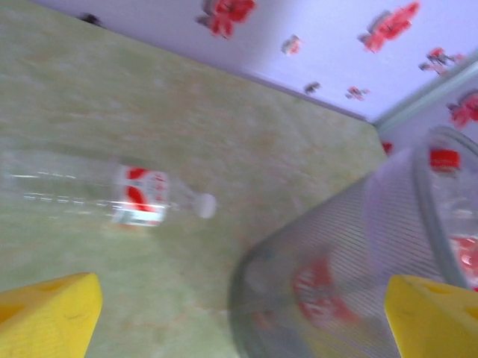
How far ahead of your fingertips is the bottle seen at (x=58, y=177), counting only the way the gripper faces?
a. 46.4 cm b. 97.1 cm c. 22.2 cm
c
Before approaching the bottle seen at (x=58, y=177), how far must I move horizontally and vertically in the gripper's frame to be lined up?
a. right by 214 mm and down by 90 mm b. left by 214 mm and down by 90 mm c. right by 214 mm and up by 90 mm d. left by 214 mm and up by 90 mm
b
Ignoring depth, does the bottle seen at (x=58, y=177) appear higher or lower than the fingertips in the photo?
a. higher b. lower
a
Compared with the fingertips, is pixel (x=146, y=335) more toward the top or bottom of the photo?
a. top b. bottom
b
